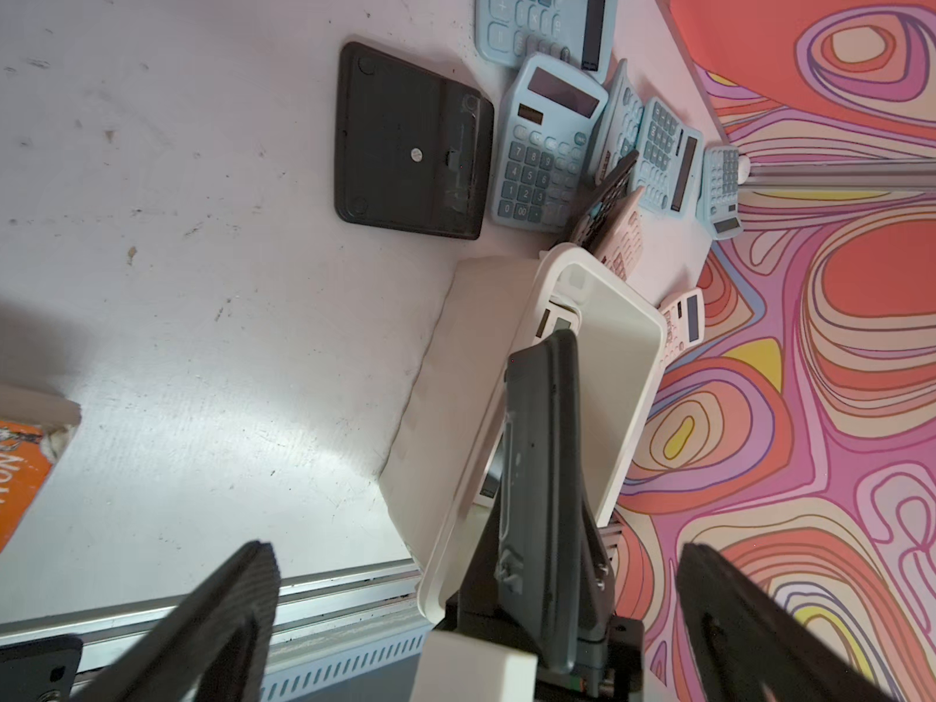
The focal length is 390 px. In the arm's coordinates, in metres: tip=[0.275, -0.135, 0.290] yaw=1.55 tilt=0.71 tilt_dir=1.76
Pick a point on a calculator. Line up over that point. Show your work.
Calculator: at (551, 108)
Spot straight below the gripper: (258, 319)
Error right in the picture ≈ 0.279 m
Error up in the picture ≈ 0.158 m
Picture right, in the arm's axes = (cos(yaw), sin(yaw)) = (cos(1.55), sin(1.55)) = (0.021, 1.000)
Picture up, in the arm's axes = (-sin(yaw), cos(yaw)) = (-1.000, 0.021)
Move = error right * picture right + error up * picture up = 0.279 * (0.021, 1.000) + 0.158 * (-1.000, 0.021) = (-0.152, 0.282) m
New position = tip + move = (0.275, -0.135) + (-0.152, 0.282) = (0.123, 0.147) m
Distance to move = sqrt((-0.152)^2 + 0.282^2) = 0.320 m
Lined up before the move (within 0.02 m)? 0.320 >= 0.02, so no
